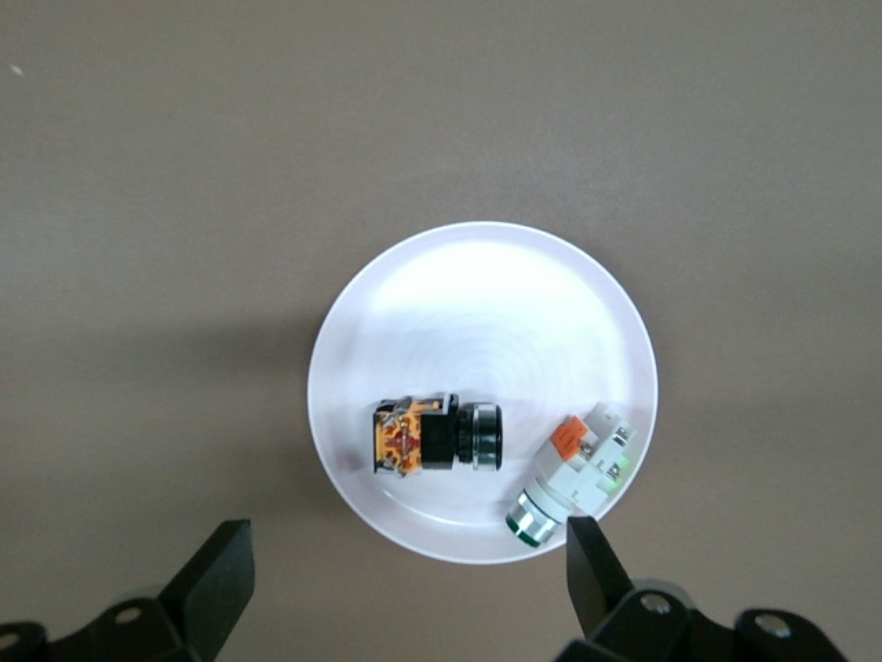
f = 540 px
Input: would the switch be more than 3 centimetres across
Output: Yes.
Input: Longest visible extent of the switch? Measure in cm. A rough figure will do. Spell it out.
Output: Eight centimetres.
Input: What is the depth value of the switch? Measure in cm. A rough figure will do. Spell it out.
Output: Twenty-seven centimetres.
Input: How much is the distance from the plate @ (481,316) to the switch @ (575,473)? Measure in cm. A rough figure will do. Spell it out.
Output: Ten centimetres.
